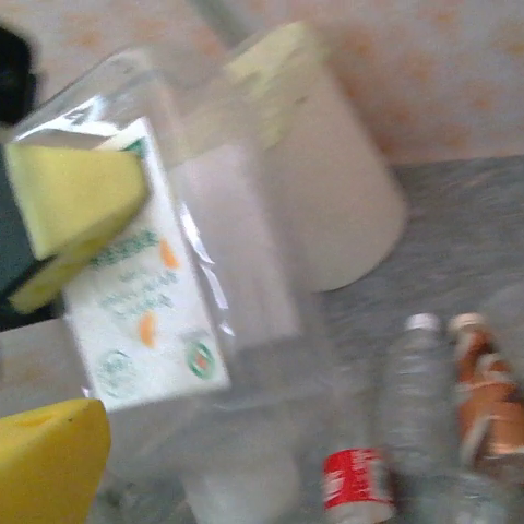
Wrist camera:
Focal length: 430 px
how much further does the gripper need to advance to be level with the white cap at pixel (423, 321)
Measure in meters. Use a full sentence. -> In the pointing direction, the distance still to close between the jaws and the white cap at pixel (423, 321) is 0.320 meters.
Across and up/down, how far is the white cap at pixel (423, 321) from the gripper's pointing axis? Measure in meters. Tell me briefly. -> Shift 0.112 meters right and 0.193 meters down.
